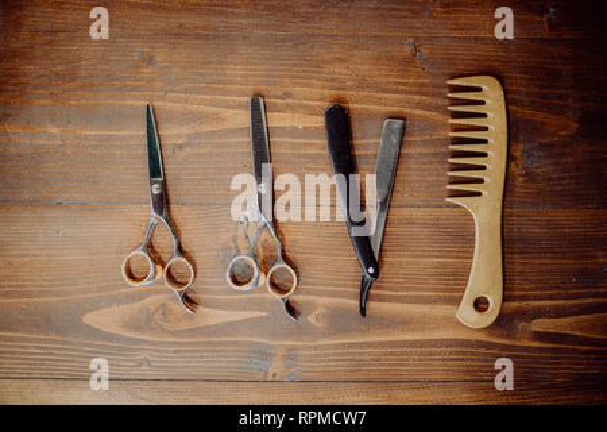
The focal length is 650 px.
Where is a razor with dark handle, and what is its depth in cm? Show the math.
Location: (347, 192)
Endpoints: (331, 105), (363, 313)
Apparent span = √((363 − 331)² + (313 − 105)²) = 210 px
Actual span ≈ 16.4 cm
Distance = focal length × actual span ÷ apparent span = 650 × 16.4 ÷ 210 = 50.8 cm
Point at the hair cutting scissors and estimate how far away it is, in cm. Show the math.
Location: (263, 222)
Endpoints: (255, 97), (290, 316)
Apparent span = √((290 − 255)² + (316 − 97)²) = 222 px
Actual span ≈ 17.3 cm
Distance = focal length × actual span ÷ apparent span = 650 × 17.3 ÷ 222 = 50.7 cm
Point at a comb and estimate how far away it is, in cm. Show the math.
Location: (482, 192)
Endpoints: (479, 76), (482, 327)
Apparent span = √((482 − 479)² + (327 − 76)²) = 251 px
Actual span ≈ 19.7 cm
Distance = focal length × actual span ÷ apparent span = 650 × 19.7 ÷ 251 = 51.0 cm
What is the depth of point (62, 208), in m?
0.52
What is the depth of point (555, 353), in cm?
52.3
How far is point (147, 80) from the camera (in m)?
0.52
